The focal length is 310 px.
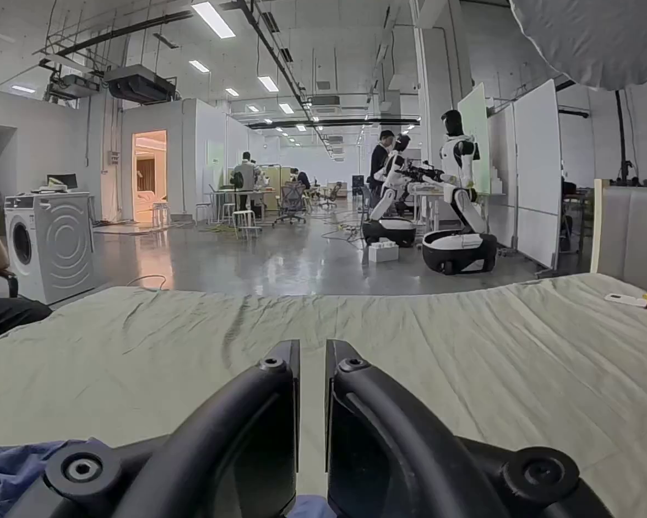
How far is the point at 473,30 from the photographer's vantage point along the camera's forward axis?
5236mm

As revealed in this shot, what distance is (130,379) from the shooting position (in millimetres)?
522

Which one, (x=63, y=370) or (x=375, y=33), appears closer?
(x=63, y=370)

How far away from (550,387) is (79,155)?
845.2 cm

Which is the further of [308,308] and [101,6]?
[101,6]

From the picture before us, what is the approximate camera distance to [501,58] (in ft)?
18.15

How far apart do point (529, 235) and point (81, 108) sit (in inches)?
355.66

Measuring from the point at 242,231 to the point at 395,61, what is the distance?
5.23 meters

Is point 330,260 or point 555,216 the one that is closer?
point 555,216

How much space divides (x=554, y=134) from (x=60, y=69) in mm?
8550

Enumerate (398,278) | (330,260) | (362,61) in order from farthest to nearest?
(362,61)
(330,260)
(398,278)

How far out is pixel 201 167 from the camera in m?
6.62

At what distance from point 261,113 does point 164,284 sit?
606.1 centimetres

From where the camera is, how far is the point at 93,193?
19.001 feet

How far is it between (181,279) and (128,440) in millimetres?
2872

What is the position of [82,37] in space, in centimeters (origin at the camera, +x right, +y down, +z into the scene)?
(-551.3, -474.7, 441.0)

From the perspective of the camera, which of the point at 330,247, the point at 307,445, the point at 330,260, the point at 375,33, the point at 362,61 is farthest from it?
the point at 362,61

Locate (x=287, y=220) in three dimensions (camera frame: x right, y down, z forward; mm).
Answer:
(-790, -825, 6753)

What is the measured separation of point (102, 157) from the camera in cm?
569.3

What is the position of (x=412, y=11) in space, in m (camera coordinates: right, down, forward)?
(1.943, -5.058, 4.963)

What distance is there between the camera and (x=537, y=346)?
60.6 centimetres

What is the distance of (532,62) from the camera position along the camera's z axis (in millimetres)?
5583

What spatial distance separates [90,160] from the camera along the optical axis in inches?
223.12
